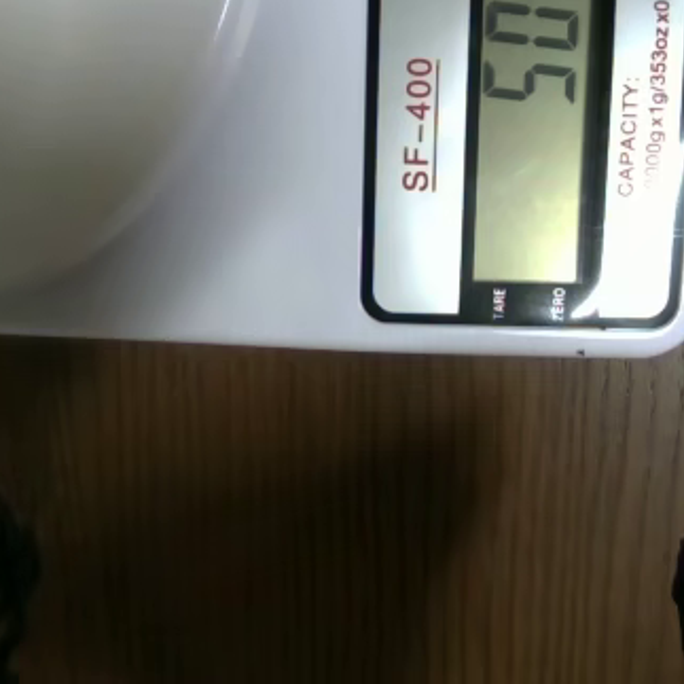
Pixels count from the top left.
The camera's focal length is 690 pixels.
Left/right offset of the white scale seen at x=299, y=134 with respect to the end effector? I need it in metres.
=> left: 0.010
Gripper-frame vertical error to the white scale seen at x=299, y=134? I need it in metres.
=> up: 0.046
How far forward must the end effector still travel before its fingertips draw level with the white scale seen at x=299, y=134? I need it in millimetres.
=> 49
